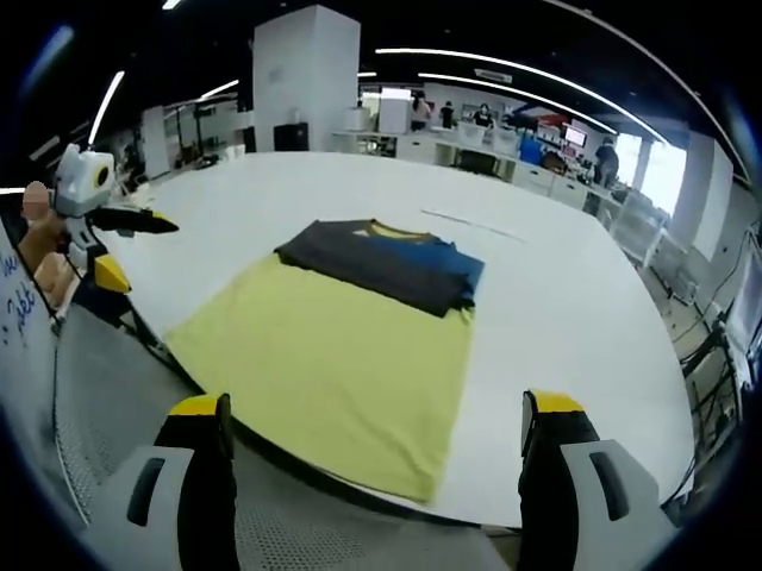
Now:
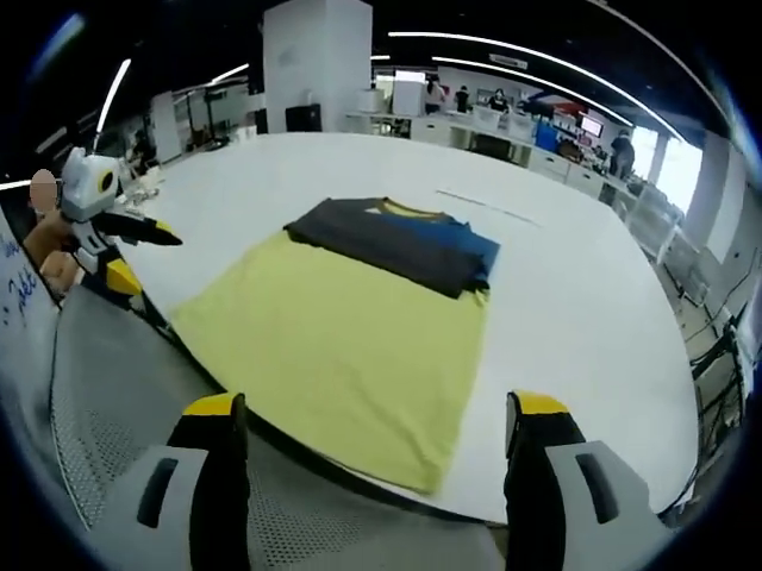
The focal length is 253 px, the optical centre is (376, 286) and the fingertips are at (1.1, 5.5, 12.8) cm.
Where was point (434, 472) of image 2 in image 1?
[428, 481]
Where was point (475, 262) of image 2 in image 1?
[460, 281]
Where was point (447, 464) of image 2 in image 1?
[440, 474]
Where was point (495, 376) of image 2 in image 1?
[482, 392]
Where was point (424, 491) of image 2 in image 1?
[419, 500]
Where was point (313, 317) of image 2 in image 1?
[305, 338]
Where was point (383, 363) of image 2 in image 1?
[373, 381]
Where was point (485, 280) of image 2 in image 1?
[470, 298]
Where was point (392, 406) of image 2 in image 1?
[383, 421]
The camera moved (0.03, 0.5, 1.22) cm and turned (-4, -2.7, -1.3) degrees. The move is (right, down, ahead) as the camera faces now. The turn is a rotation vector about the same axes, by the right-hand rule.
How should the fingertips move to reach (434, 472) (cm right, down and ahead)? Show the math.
In image 1: (428, 481)
Lens distortion: too large to triangulate
Depth by eye ≈ 16.1 cm
Right of the camera ≈ 4.8 cm
Down from the camera ≈ 15.2 cm
Offset = (right, down, depth) - fingertips = (4.8, 15.2, 16.1) - (1.1, 5.5, 12.8) = (3.7, 9.7, 3.3) cm
Between the fingers? no
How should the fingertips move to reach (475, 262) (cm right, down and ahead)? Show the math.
In image 1: (460, 281)
Lens distortion: small
Corrected for the turn = (460, 281) rotated by (4, 2.7, 1.3) degrees = (474, 265)
Disparity in y = 265 - 262 = 3 px, too small to triangulate
Depth by eye ≈ 34.0 cm
Right of the camera ≈ 14.2 cm
Down from the camera ≈ -3.5 cm
Offset = (right, down, depth) - fingertips = (14.2, -3.5, 34.0) - (1.1, 5.5, 12.8) = (13.1, -9.0, 21.2) cm
Between the fingers? no
